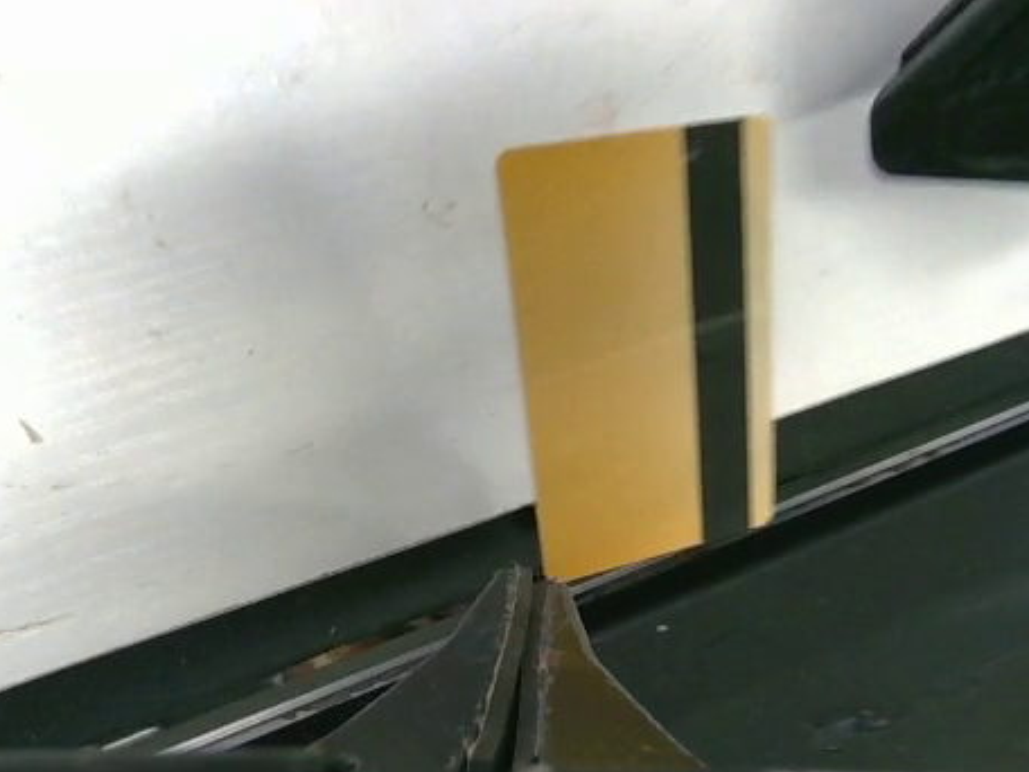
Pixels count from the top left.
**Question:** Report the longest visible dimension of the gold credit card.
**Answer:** 8.4 cm

